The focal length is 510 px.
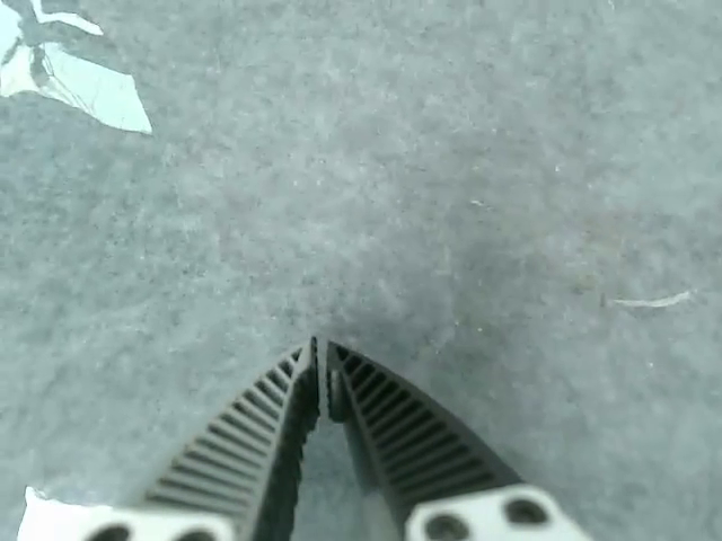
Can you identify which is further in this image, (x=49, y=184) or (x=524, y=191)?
(x=524, y=191)

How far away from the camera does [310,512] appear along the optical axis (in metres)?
0.142

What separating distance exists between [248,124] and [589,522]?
163 mm

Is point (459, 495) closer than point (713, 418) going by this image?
Yes

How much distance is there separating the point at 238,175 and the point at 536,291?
4.11 inches

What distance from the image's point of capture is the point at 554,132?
0.185 m

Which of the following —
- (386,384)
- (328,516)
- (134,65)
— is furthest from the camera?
(134,65)

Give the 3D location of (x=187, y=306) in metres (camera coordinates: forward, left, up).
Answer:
(0.151, 0.051, -0.010)

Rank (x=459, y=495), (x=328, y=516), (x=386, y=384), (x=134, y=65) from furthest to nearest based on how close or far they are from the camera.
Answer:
(x=134, y=65), (x=328, y=516), (x=386, y=384), (x=459, y=495)

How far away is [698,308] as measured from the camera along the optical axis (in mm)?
177

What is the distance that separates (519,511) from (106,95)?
0.537 ft

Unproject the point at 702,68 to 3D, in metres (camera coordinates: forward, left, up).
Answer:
(0.203, -0.137, 0.081)

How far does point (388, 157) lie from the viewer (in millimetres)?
173

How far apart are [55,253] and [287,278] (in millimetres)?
67

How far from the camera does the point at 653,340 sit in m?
0.171

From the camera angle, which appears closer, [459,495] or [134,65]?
[459,495]

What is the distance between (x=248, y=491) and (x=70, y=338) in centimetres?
9.1

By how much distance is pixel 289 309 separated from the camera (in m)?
0.155

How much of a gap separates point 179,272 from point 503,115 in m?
0.124

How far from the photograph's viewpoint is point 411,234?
0.167 m

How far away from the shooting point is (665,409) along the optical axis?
0.544 ft

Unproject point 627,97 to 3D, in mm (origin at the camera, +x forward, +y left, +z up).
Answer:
(194, -102, 66)

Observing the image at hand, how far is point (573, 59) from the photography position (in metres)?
0.194
